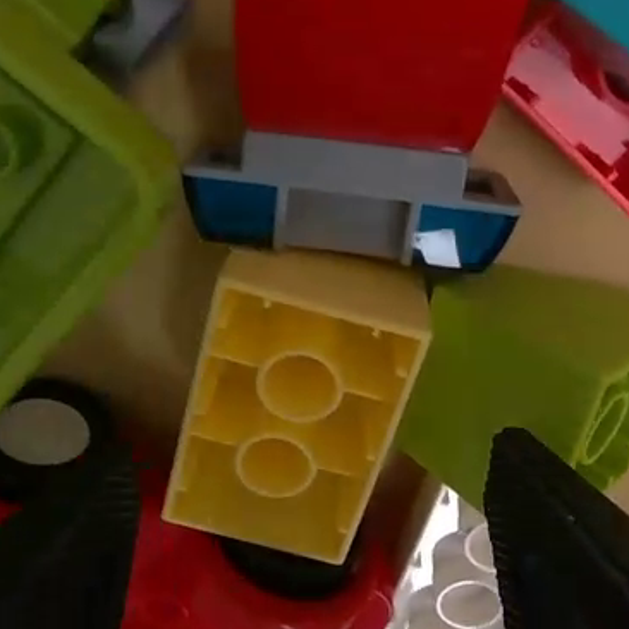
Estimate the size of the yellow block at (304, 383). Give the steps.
True size: about 4.8 cm
Edges: (265, 544), (336, 257)
Size in pixels = sqrt((336 - 265)^2 + (544 - 257)^2) = 296 px
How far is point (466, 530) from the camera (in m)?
0.13
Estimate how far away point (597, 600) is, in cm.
6.2
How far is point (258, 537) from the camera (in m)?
0.11
